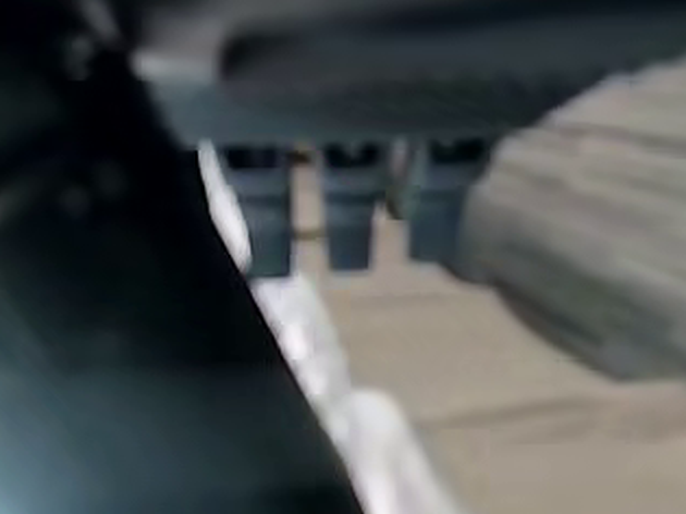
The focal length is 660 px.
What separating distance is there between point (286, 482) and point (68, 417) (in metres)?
0.025

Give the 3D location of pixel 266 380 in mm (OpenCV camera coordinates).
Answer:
(-9, 14, 74)

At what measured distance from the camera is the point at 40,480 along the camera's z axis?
0.065 metres

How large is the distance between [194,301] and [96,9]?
0.092 ft

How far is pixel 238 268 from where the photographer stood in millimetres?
73

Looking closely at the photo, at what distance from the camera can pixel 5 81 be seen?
0.179 ft

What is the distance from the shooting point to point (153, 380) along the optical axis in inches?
2.54

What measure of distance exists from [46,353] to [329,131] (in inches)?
1.61

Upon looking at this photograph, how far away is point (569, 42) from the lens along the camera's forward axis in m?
0.062

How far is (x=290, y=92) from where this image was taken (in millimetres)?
69

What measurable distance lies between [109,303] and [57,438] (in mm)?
15

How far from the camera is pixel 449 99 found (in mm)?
72

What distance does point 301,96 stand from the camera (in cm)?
7.1

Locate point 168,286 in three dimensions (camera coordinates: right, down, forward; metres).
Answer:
(-0.017, 0.003, 0.065)

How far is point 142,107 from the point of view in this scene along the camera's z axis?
0.208 feet

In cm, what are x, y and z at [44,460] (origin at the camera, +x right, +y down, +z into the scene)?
(-2.9, 2.0, 6.4)
